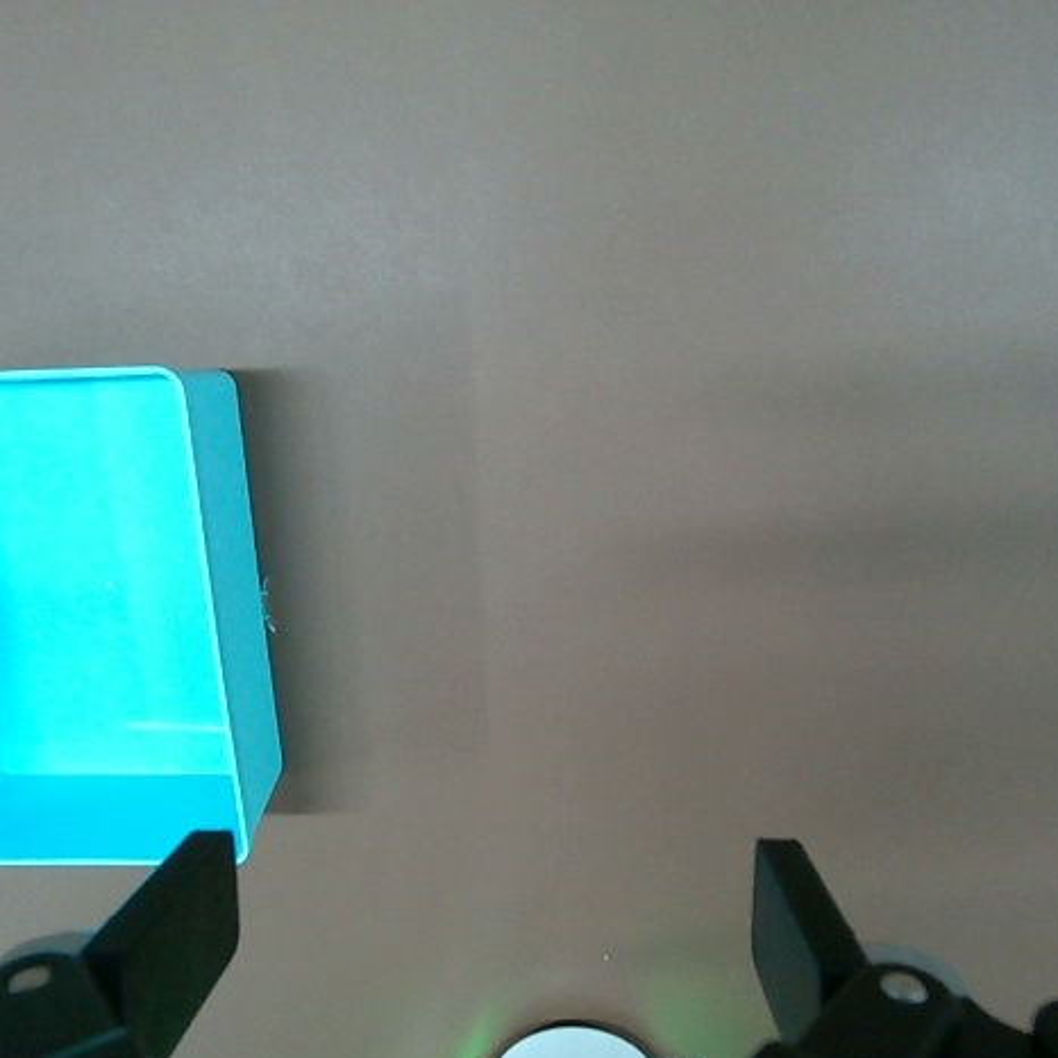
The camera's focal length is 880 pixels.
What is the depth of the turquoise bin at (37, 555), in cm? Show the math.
Actual size ≈ 33.1 cm
Opposite edges: (40, 374), (56, 862)
Size in the image = √((56 − 40)² + (862 − 374)²) = 488 px
Distance = focal length × actual size ÷ size in the image = 880 × 33.1 ÷ 488 = 59.7 cm
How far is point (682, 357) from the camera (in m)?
0.57
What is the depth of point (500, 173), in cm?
54.6
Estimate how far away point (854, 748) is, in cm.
64.5
